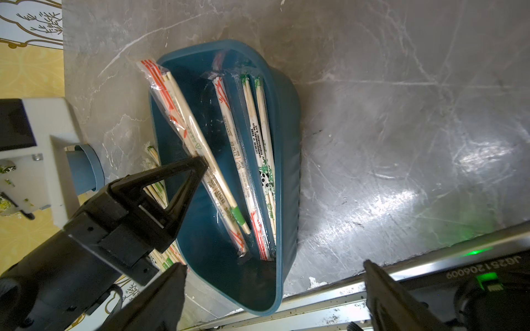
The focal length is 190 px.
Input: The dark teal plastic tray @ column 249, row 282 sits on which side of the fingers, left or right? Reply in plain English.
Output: I'm going with left.
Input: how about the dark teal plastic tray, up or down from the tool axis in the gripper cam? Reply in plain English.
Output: Down, in its own frame.
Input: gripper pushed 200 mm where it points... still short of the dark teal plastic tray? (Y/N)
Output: N
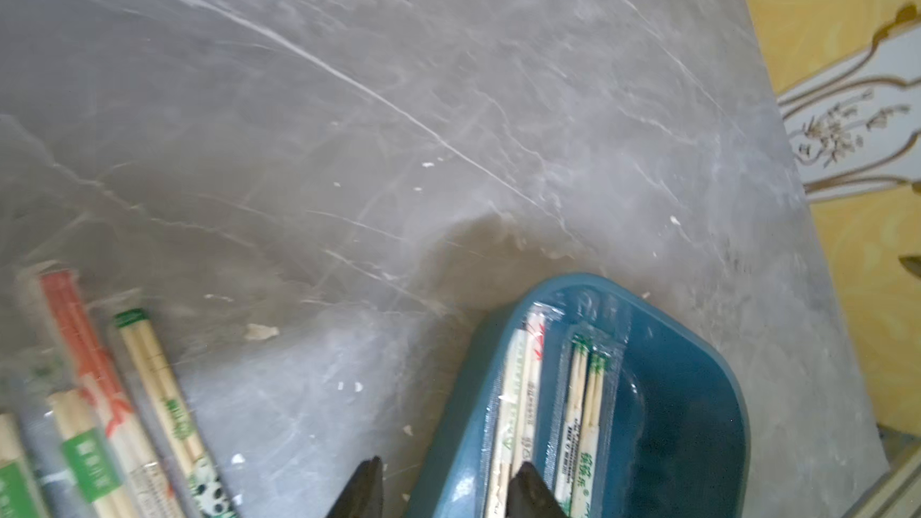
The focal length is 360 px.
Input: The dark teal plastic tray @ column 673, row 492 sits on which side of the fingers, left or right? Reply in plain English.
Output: I'm going with right.
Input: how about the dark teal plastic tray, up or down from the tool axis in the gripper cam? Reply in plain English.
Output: Down, in its own frame.
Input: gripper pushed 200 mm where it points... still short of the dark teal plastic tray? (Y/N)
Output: N
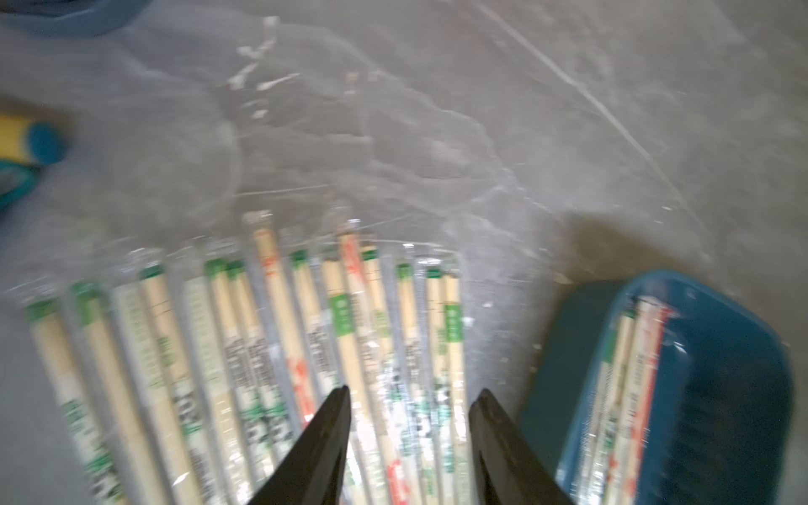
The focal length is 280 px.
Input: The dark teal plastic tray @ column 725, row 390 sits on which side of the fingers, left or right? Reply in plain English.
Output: I'm going with right.
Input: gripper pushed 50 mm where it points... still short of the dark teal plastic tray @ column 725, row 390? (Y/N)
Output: Y
